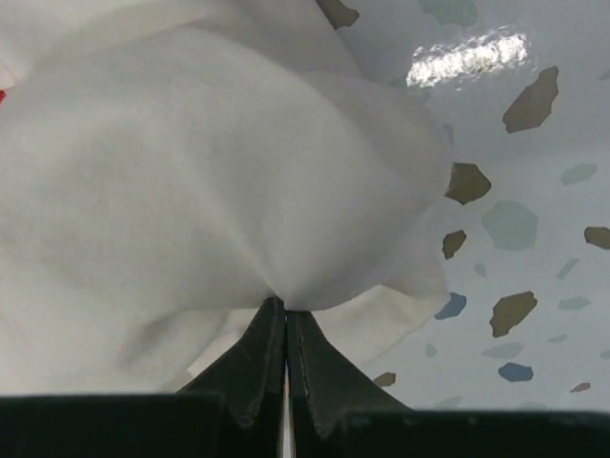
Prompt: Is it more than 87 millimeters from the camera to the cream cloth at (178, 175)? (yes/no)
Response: yes

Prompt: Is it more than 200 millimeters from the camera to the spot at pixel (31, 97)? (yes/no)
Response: no

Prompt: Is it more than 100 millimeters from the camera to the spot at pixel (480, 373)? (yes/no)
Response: yes

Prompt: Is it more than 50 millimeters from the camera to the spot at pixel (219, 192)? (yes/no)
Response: yes

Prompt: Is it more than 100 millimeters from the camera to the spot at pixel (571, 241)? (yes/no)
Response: yes

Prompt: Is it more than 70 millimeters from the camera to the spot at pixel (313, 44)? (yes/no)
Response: yes

